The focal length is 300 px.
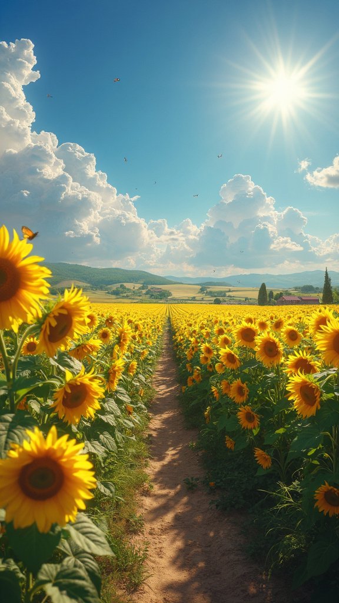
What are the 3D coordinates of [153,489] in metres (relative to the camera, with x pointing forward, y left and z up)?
(5.90, 0.31, -3.71)

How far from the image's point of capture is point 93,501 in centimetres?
441

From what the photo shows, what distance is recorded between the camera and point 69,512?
169 centimetres

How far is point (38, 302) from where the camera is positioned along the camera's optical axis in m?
2.27

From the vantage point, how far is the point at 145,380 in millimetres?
10914

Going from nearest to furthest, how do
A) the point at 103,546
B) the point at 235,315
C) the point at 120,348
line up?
the point at 103,546 < the point at 120,348 < the point at 235,315

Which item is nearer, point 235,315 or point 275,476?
point 275,476

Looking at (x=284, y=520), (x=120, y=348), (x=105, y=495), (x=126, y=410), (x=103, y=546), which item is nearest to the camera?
(x=103, y=546)

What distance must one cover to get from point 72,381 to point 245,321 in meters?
4.73

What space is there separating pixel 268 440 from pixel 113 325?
3.82 meters

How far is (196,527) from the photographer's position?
4.88 m

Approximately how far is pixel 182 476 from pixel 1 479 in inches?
225

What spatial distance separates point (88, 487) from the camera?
1677 mm

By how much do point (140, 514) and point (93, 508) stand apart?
103 cm

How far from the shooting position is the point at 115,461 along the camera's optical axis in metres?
5.51

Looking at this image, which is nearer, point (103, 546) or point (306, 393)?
point (103, 546)

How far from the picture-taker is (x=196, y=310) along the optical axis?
3841 cm

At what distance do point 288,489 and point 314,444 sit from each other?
1716mm

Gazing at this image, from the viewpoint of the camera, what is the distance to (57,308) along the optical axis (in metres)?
2.28

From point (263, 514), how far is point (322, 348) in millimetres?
3003

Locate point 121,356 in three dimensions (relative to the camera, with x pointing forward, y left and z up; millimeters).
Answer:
(5770, 928, -1065)

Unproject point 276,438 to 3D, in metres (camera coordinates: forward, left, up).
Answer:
(4.48, -1.62, -2.06)

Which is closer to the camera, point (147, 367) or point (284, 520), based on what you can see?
point (284, 520)
